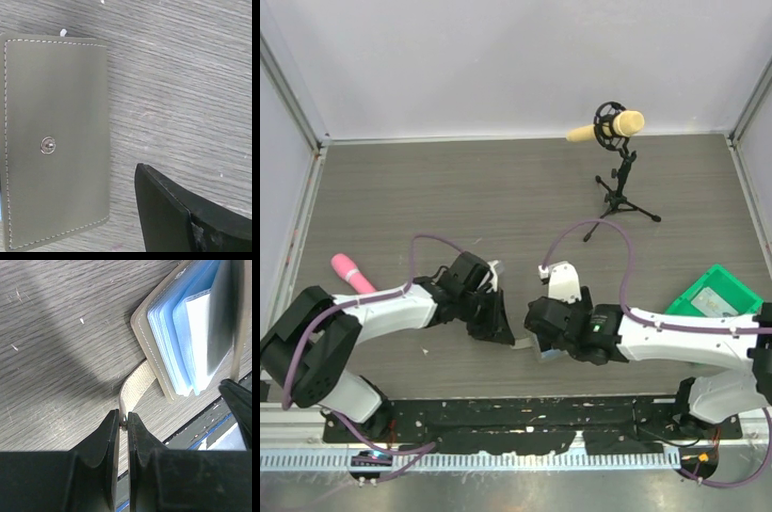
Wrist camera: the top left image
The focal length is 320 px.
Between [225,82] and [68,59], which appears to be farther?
[225,82]

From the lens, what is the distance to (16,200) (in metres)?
0.141

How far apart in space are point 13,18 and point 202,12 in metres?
0.111

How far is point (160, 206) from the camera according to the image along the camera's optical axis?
0.110 metres

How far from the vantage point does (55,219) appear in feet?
0.517

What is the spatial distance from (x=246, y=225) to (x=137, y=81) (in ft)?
0.418

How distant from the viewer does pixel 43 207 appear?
15.2cm

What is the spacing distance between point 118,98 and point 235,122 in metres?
0.076

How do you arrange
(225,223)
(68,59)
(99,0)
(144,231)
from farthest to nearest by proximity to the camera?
(99,0) > (68,59) > (144,231) > (225,223)

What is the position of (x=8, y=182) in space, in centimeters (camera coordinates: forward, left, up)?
(13.7, 5.3, -2.6)

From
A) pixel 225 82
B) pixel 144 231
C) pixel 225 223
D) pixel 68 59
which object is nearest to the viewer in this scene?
pixel 225 223

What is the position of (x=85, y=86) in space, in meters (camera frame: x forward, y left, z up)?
(0.169, 0.022, 0.021)

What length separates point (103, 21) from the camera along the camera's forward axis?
0.618 feet

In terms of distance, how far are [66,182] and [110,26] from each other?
0.308ft

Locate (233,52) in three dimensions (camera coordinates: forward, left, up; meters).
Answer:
(0.208, -0.064, 0.044)

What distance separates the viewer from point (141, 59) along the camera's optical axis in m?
0.196

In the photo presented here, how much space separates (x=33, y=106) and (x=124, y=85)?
0.067m

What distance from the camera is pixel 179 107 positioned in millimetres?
206

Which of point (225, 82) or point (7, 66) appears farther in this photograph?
point (225, 82)

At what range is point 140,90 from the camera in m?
0.199

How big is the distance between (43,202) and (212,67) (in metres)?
0.130

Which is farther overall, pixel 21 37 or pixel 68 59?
pixel 68 59

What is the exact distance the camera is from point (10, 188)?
138 mm
